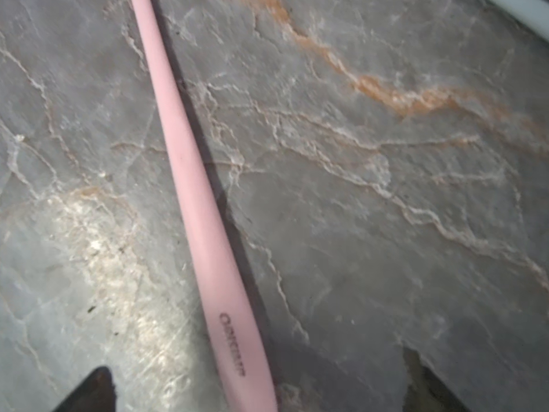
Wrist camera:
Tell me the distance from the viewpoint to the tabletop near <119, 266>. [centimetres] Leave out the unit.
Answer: 13
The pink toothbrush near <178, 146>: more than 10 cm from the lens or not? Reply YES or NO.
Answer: YES.
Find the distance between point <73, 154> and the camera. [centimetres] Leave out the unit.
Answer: 14
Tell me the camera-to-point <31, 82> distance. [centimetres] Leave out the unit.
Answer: 14
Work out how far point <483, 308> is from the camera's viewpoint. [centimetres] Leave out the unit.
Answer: 13
